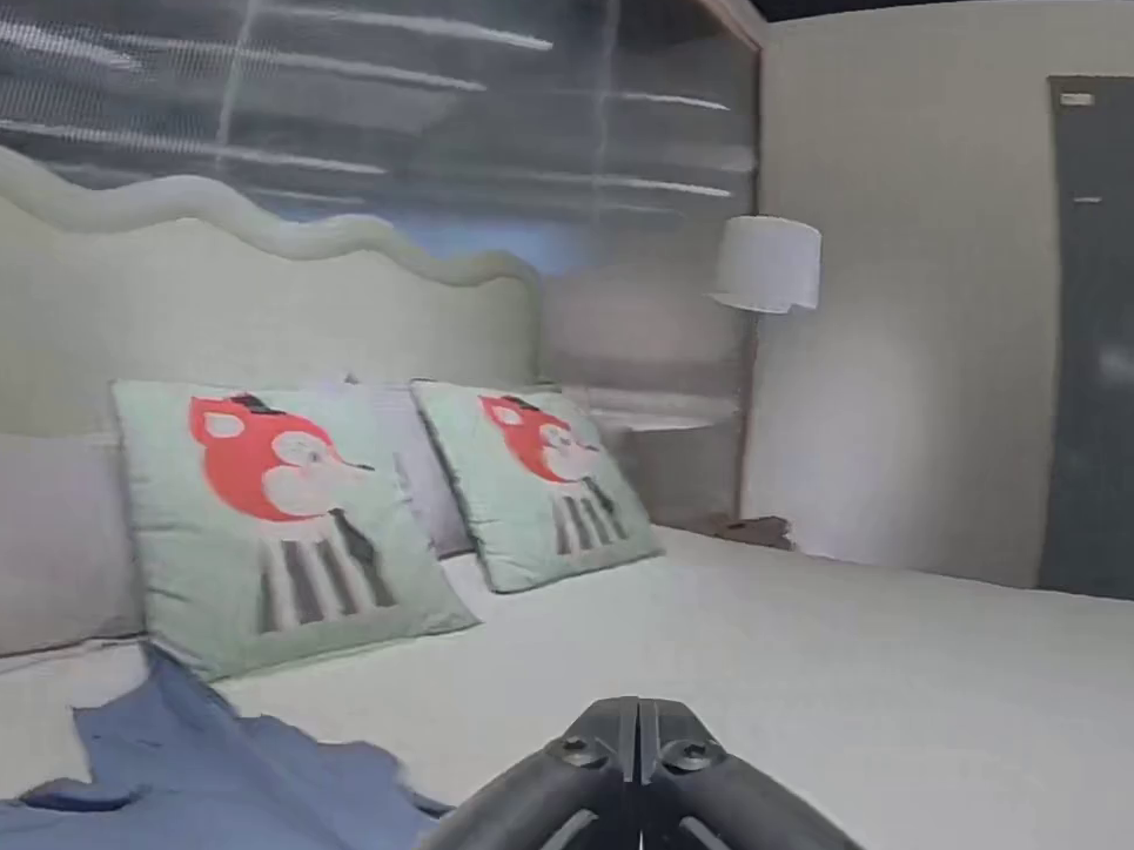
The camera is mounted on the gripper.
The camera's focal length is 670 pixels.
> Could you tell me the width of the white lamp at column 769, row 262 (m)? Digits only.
0.35
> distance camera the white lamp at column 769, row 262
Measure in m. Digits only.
2.22
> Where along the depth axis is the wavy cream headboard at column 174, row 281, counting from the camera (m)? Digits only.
0.93
